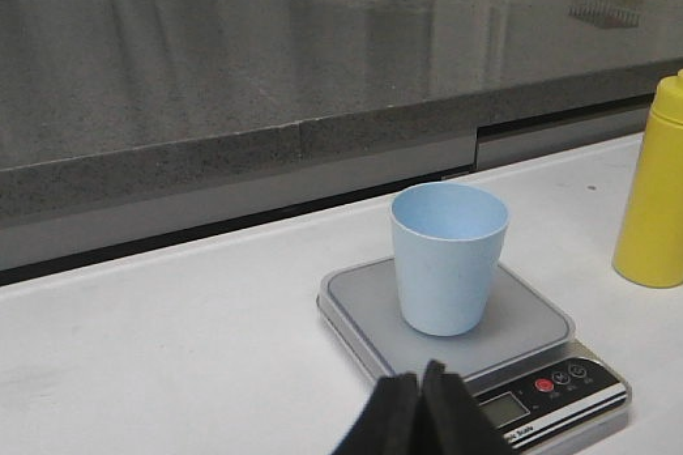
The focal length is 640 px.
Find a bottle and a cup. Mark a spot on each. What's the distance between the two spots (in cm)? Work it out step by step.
Bottle: pixel (675, 175), depth ≈ 49.7 cm
Cup: pixel (447, 256), depth ≈ 37.8 cm
Difference across the image ≈ 19.3 cm
Depth difference = 49.7 − 37.8 = 11.9 cm
Straight-line distance = √(difference across the image² + depth difference²) = √(19.3² + 11.9²) = 22.7 cm
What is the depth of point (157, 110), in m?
0.593
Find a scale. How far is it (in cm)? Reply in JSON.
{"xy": [534, 336], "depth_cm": 43.5}
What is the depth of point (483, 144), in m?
0.741
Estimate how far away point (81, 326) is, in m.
0.480
